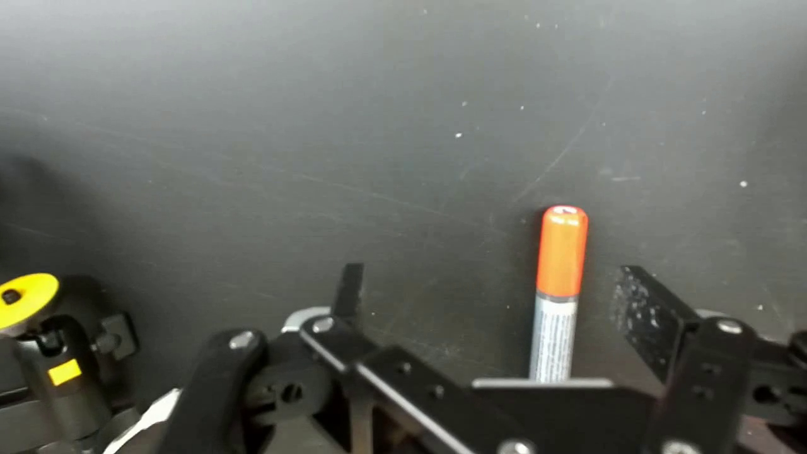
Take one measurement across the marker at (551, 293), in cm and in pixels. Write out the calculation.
Physical size ≈ 1.7 cm
Edges: (535, 292), (578, 297)
Size in pixels = √((578 − 535)² + (297 − 292)²) = 43 px
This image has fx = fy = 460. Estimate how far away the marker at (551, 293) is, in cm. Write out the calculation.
Distance from the camera = focal length × physical size ÷ size in pixels = 460 × 1.7 ÷ 43 = 18.2 cm
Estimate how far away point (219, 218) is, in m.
0.22
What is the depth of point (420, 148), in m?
0.20
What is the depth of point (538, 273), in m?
0.20
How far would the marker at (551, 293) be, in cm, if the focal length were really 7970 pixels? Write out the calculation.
Distance from the camera = focal length × physical size ÷ size in pixels = 7970 × 1.7 ÷ 43 = 315.1 cm
